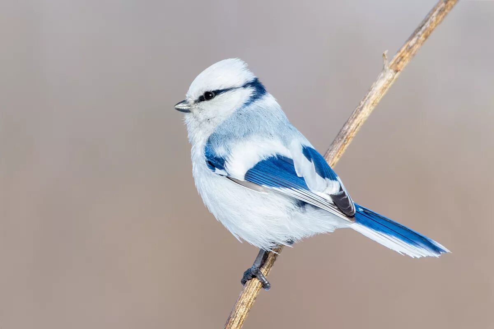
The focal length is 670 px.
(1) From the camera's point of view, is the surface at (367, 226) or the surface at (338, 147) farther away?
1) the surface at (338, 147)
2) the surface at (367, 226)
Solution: 1)
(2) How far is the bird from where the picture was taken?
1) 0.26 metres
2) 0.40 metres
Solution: 1)
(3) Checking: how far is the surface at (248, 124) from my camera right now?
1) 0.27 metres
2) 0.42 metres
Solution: 1)
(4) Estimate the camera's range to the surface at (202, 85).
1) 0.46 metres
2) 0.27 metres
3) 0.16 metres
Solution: 2)
